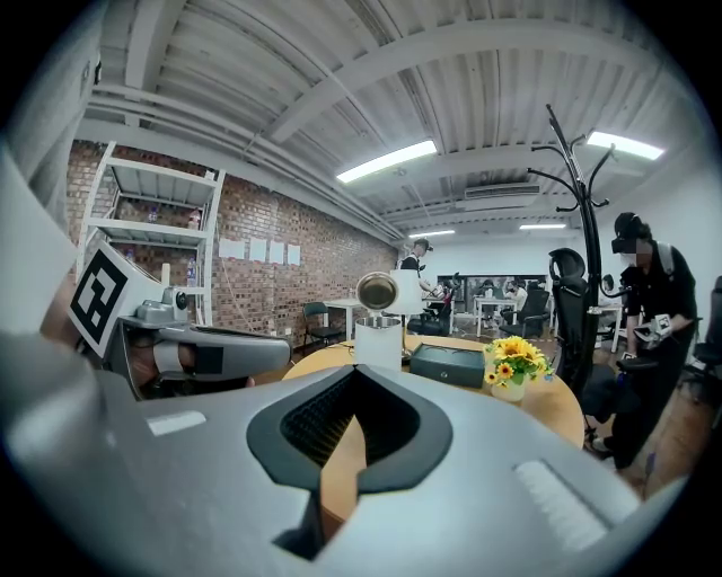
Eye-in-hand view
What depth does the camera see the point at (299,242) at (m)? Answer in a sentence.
I'd say 2.52 m.

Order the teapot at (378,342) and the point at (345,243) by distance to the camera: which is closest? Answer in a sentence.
The nearer one is the teapot at (378,342).

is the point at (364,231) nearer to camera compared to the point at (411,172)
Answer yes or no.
No.

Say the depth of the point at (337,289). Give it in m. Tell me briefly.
Estimated at 3.28 m.

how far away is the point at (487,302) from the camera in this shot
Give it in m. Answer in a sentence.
It's 2.84 m away.

